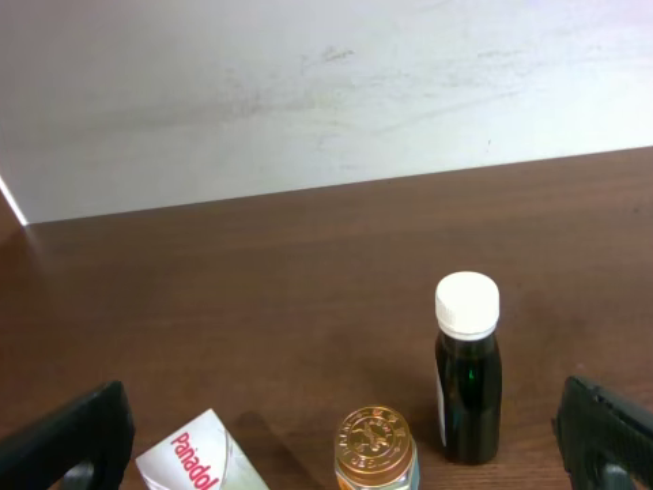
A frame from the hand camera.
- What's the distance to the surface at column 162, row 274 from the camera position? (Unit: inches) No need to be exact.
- about 20 in
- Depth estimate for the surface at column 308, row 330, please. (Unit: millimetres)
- about 372 mm
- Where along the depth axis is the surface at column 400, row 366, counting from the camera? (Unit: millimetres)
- about 319 mm
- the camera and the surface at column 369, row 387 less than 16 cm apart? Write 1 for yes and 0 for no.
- 0
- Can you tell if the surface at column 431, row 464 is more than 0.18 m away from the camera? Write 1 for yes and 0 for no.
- 1
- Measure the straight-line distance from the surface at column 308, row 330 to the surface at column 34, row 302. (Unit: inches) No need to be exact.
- about 13 in
